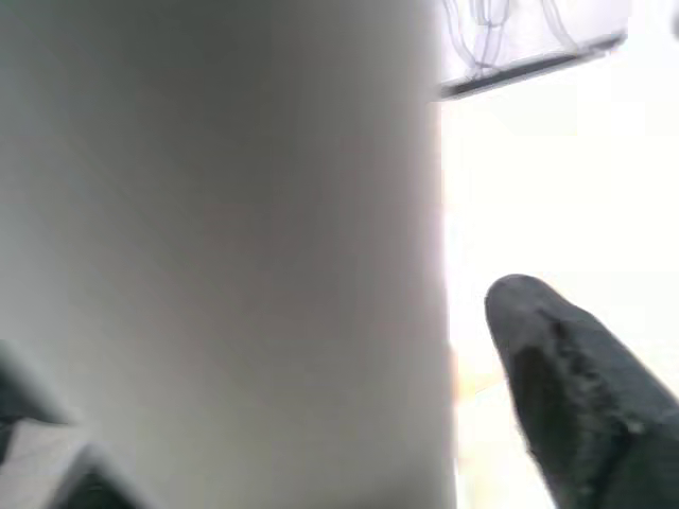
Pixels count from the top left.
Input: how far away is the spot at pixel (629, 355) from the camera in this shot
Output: Approx. 2.7 in
